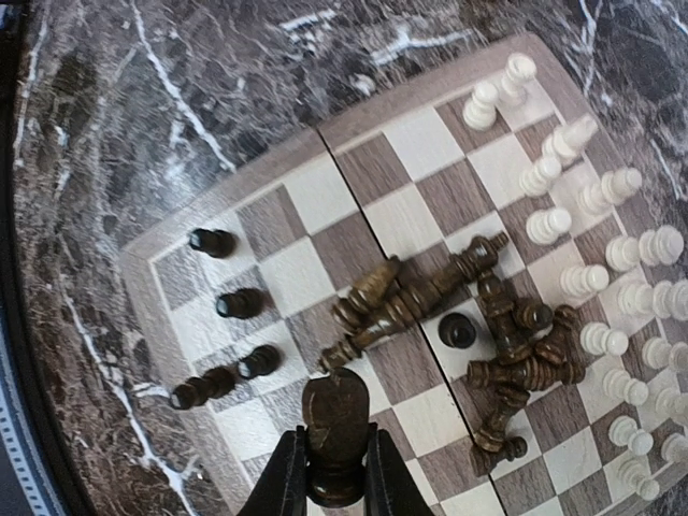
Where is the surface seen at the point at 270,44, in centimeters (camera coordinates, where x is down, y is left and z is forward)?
(-14.7, 4.4, 22.2)

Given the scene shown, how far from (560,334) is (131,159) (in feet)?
0.94

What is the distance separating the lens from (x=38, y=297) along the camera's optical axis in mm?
246

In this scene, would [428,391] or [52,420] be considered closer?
[428,391]

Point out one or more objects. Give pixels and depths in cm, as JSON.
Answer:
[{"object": "dark marble tabletop", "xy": [86, 130], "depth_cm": 24.9}, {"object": "board", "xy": [140, 283], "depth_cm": 19.7}]

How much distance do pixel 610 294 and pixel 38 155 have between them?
1.472ft

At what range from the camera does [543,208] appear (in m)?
0.16

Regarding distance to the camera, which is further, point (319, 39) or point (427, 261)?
point (319, 39)

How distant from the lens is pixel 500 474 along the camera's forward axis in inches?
5.96

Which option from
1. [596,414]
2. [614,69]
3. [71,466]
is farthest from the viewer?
[71,466]

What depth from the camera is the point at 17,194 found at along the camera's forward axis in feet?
0.86

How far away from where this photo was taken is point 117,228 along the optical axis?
232 millimetres

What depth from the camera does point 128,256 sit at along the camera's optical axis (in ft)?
0.66

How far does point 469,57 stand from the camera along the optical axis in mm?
172

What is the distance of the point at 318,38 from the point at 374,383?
0.701ft

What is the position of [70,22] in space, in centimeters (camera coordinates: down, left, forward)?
(-26.4, 29.4, 27.8)

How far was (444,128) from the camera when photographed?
17.1cm

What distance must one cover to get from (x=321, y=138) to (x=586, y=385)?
185 millimetres
